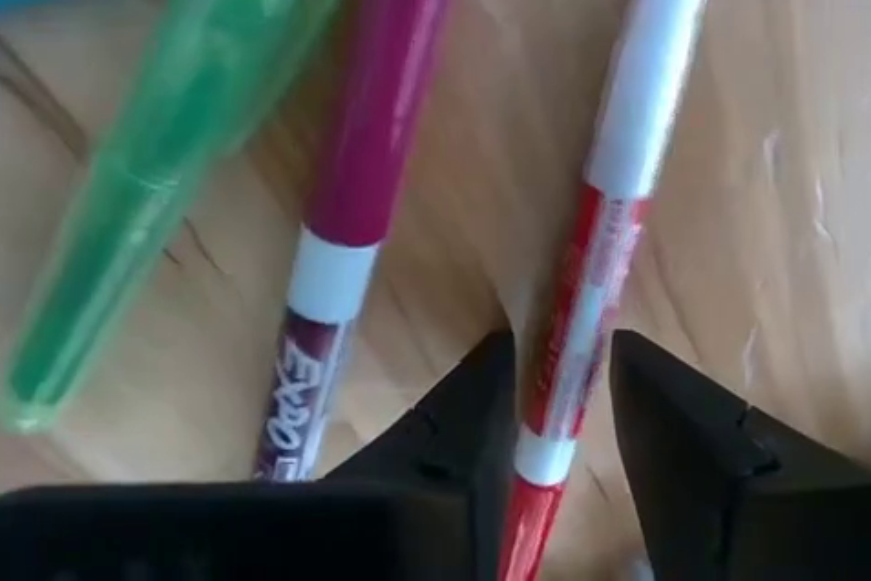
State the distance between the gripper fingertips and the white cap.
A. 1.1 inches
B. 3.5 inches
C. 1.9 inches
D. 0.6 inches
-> C
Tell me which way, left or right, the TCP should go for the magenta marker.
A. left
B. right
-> A
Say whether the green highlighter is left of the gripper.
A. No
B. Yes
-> B
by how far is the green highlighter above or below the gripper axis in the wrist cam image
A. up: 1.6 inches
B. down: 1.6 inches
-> A
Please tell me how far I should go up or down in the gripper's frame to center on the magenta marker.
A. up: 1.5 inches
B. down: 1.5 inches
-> A
